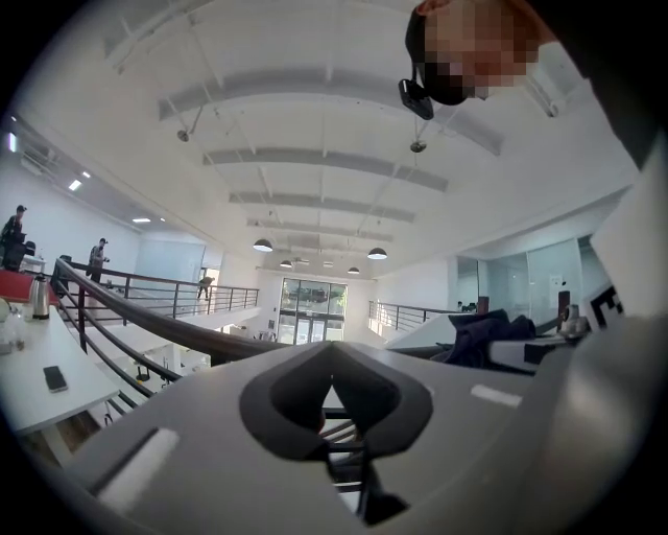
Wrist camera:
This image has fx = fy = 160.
depth from camera for the surface at (234, 216)
In metres, please.
It's roughly 4.28 m from the lens.
The surface at (437, 221) and the surface at (337, 242): which of them is farther from the lens?
The surface at (337, 242), it's more distant.
what depth is the surface at (290, 129) at
In metres, please.
2.00 m, roughly.
Which would the camera see as farther away: the surface at (288, 288) or the surface at (439, 233)?
That's the surface at (288, 288).
Estimate depth: the surface at (251, 218). In metres, please.
About 4.90 m from the camera.
need distance the surface at (234, 216) to the surface at (439, 233)
In metres, please.
Just about 5.53 m.
